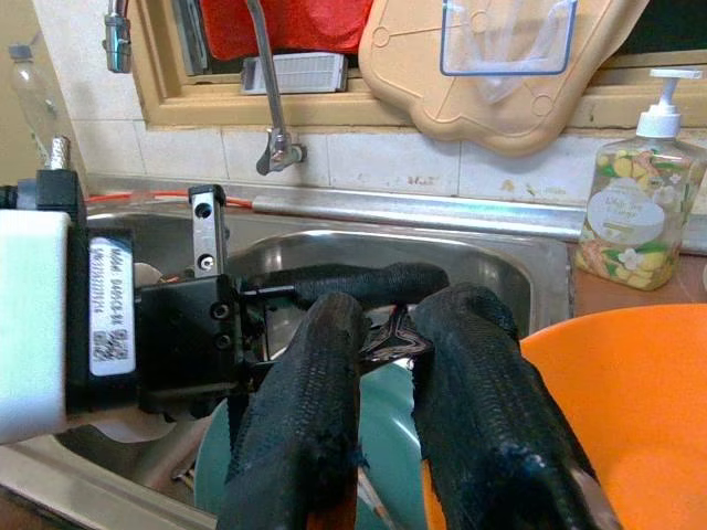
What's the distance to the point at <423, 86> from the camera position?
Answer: Close to 51.8 centimetres.
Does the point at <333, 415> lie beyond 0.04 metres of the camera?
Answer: Yes.
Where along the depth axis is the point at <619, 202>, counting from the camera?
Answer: Close to 38.1 centimetres.
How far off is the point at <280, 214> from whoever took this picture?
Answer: Approximately 64.4 centimetres.
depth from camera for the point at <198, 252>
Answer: Looks like 15.8 centimetres.
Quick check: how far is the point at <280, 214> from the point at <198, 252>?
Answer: 49.3 centimetres or so.
